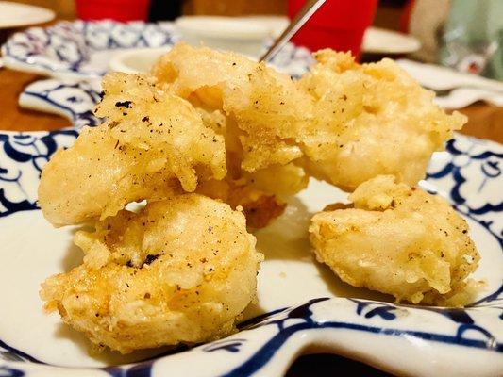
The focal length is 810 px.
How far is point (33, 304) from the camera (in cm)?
21.1
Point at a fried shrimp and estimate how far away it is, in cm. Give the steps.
Pixel: (159, 275)
Opposite edges: (46, 307), (254, 247)
Apparent size = sqrt((254 - 46)^2 + (307 - 247)^2) = 216 px
Real size ≈ 5.2 cm
Distance from the camera = focal length * real size / apparent size = 810 * 5.2 / 216 = 19.5 cm
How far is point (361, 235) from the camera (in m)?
0.22
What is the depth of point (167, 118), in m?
0.21
